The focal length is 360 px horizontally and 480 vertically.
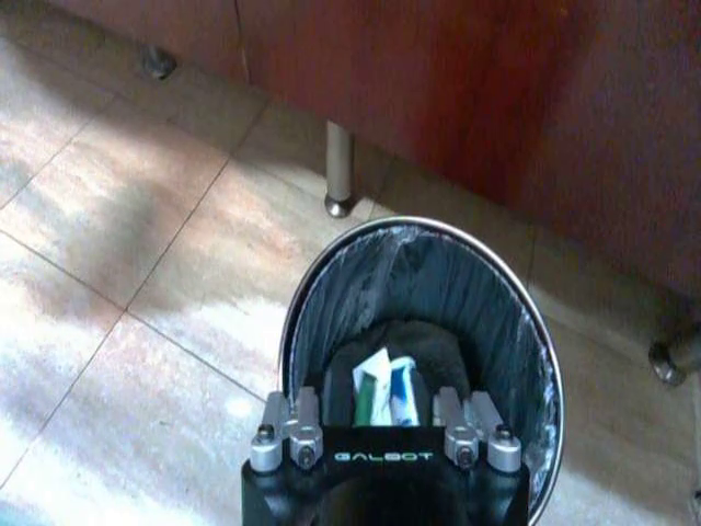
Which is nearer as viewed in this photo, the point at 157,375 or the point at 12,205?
the point at 157,375

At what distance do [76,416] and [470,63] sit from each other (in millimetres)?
621

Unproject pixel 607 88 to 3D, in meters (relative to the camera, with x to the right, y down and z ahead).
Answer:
(0.239, -0.132, 0.335)

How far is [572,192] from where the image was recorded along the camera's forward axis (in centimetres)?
41.6

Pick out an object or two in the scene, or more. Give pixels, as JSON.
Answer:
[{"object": "small round black trash bin", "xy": [438, 287]}]

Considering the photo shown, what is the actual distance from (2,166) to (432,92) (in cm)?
79.0

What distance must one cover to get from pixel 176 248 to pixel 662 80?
2.176ft

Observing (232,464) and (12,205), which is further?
(12,205)

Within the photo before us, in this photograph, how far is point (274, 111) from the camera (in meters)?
0.76

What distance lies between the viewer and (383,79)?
0.42 m

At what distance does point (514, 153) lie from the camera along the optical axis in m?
0.42

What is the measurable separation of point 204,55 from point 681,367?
834 millimetres

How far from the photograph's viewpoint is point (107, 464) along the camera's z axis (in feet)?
1.58

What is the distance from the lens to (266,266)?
2.024 feet

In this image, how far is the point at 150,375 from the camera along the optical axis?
53.3 cm

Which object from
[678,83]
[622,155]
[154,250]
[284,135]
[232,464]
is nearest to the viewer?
[678,83]

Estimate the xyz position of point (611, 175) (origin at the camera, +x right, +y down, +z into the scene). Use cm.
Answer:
(27.8, -8.0, 38.5)

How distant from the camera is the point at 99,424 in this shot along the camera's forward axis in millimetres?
502
